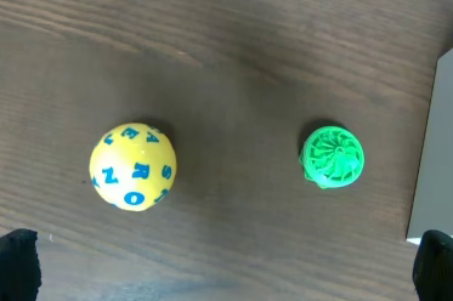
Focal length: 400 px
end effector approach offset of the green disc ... 0.208 m
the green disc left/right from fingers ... Right: 0.093 m
